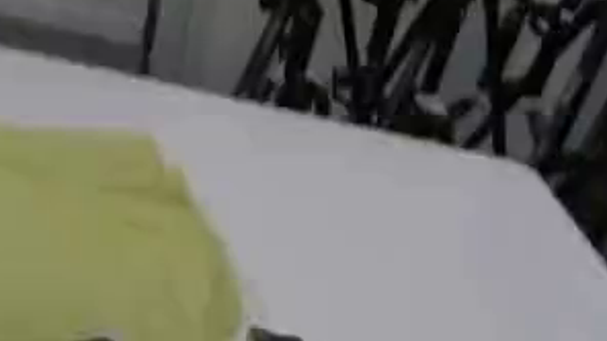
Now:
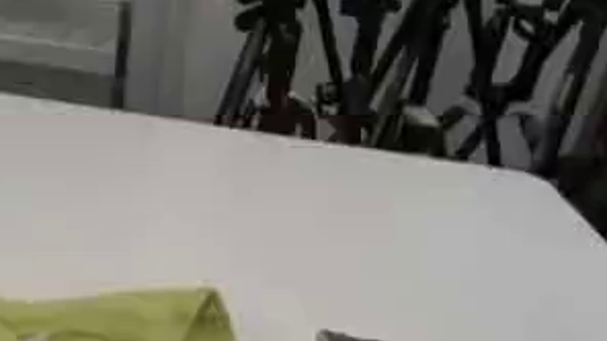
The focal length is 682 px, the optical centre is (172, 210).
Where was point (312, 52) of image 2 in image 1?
[331, 35]
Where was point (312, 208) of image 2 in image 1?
[316, 174]
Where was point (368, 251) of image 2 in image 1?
[361, 214]
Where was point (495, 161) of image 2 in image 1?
[500, 151]
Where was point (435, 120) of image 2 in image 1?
[445, 109]
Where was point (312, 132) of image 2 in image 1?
[326, 110]
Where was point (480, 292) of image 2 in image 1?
[457, 256]
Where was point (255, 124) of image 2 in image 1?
[272, 98]
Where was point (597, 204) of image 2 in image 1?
[595, 202]
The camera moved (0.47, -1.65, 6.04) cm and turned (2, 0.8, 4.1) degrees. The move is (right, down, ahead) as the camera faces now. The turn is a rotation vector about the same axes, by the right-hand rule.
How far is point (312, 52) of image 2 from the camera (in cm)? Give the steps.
In image 1: (331, 35)
Lens distortion: small
With the camera's turn undone = (331, 35) rotated by (-2, -0.8, -4.1) degrees = (308, 50)
Disparity in x = 308 - 312 = -4 px, too small to triangulate
Depth ≈ 147.8 cm
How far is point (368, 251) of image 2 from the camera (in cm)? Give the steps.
In image 1: (361, 214)
Lens distortion: small
With the camera's turn undone = (361, 214) rotated by (-2, -0.8, -4.1) degrees = (352, 225)
Disparity in y = 225 - 251 = -26 px
Pixels from centre = 225 - 210 = 15 px
Depth = (focal length × move down - pixels from centre × move ahead) / disparity = (682 × (-1.65) - 15 × 6.04) / (-26) = (-1125.3 - 90.6) / (-26) = -1215.9 / (-26) = 46.8 cm
